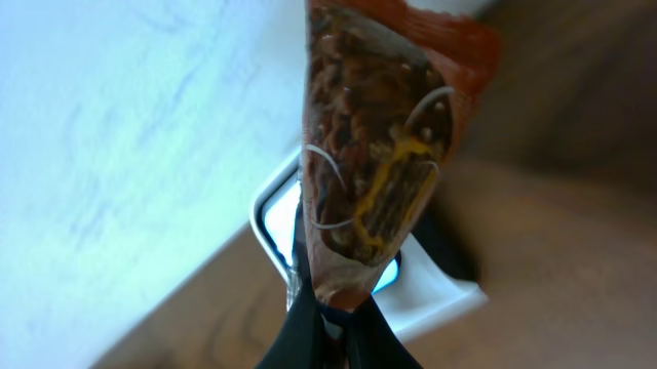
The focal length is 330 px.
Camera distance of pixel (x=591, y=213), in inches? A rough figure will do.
Roughly 7 inches from the viewpoint.
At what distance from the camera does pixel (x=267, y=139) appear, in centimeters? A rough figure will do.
It's roughly 25 centimeters from the lens.
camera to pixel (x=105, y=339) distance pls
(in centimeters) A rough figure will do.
Depth: 54 centimeters.
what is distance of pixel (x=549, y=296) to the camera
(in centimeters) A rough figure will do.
18 centimeters or so.
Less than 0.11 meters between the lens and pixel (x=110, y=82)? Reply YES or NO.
NO
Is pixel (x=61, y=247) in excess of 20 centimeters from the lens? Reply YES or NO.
YES
